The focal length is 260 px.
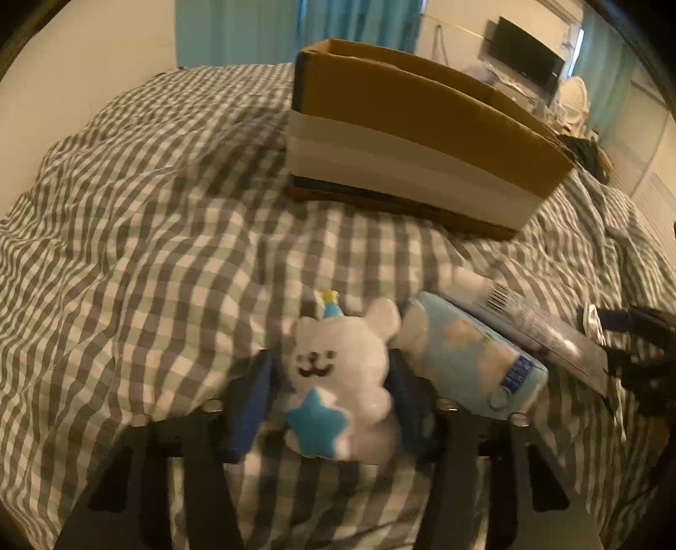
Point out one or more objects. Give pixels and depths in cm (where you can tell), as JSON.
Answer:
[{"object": "blue tissue pack", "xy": [472, 355], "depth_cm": 9.2}, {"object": "white plush bear", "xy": [338, 372], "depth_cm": 9.2}, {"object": "screen", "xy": [523, 55]}, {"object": "white tube", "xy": [536, 321], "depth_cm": 9.4}, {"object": "box", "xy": [413, 139], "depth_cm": 13.2}]

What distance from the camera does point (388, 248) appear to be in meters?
0.157

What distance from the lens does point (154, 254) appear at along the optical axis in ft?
0.438

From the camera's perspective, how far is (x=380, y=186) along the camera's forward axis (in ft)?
0.549

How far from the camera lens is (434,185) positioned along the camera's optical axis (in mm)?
160

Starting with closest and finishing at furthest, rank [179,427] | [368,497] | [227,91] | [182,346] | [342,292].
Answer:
[179,427] < [368,497] < [182,346] < [342,292] < [227,91]

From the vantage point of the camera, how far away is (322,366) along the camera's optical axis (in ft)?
0.314

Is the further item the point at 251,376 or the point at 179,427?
the point at 251,376

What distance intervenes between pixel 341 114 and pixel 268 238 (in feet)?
0.294

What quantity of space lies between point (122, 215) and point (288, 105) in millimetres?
237

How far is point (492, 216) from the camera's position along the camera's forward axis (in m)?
0.175

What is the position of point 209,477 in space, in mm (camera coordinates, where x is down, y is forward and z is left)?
(47, 47, 29)

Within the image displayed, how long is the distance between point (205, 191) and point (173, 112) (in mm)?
233

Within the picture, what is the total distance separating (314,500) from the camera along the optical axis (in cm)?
8.7

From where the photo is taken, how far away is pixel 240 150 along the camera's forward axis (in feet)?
0.599

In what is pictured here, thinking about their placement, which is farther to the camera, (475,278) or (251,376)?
(475,278)

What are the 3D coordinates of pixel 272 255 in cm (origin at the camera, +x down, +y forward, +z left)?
(-2.0, 15.1, 3.3)

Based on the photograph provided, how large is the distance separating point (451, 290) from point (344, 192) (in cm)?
10.5
